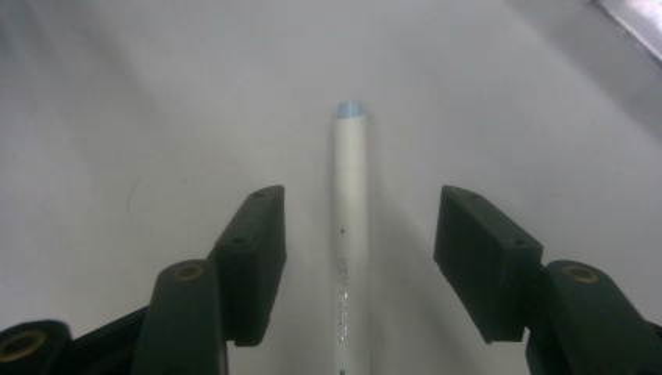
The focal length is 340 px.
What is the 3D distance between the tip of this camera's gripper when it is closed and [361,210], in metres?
0.01

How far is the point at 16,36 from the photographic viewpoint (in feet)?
0.54

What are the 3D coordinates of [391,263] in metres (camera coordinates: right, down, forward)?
(0.023, 0.029, 0.130)

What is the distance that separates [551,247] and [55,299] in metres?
0.20

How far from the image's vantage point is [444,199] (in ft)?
0.31

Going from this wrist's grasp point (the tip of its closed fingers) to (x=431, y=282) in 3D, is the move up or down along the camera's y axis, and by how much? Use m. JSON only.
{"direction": "down", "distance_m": 0.029}

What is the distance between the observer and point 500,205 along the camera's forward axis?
0.13m

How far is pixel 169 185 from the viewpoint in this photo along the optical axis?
0.473 ft

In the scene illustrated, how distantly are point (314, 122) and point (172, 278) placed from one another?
97mm

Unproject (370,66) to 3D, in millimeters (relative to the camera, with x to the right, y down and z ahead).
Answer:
(18, -53, 149)

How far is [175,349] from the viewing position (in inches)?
1.87

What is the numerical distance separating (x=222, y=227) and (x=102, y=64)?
0.10 meters

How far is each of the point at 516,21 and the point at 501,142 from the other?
0.06 m

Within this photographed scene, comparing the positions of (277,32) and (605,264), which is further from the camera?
(277,32)

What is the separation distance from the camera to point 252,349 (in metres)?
0.13

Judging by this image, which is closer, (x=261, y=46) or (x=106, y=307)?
(x=106, y=307)

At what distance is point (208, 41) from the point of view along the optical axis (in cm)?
15.8

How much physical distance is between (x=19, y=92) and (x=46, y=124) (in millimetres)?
23

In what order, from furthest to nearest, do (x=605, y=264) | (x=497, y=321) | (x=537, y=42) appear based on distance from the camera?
(x=537, y=42)
(x=605, y=264)
(x=497, y=321)

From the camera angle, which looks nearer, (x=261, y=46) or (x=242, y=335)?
(x=242, y=335)

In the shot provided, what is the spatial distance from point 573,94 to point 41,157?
0.23 metres

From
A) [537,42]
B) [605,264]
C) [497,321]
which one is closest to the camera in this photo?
[497,321]

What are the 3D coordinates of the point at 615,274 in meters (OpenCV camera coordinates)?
(0.104, 0.032, 0.123)

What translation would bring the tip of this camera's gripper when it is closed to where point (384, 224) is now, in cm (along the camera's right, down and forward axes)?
(1.3, 0.8, 2.1)

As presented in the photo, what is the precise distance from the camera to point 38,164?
150mm

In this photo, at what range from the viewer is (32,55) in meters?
0.16

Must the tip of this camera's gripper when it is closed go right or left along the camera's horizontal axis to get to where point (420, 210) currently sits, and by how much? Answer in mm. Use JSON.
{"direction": "right", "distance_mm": 27}
